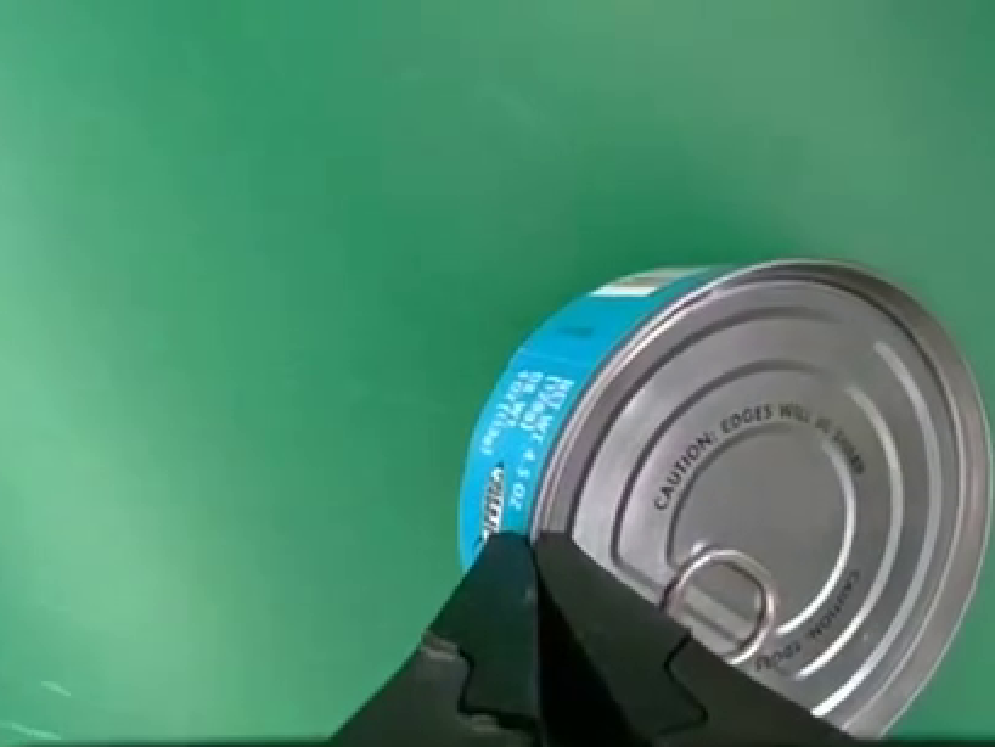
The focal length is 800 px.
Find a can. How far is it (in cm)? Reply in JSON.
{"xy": [733, 427], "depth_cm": 11.6}
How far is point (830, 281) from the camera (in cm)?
11.3
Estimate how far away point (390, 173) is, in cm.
17.0
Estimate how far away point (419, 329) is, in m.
0.18
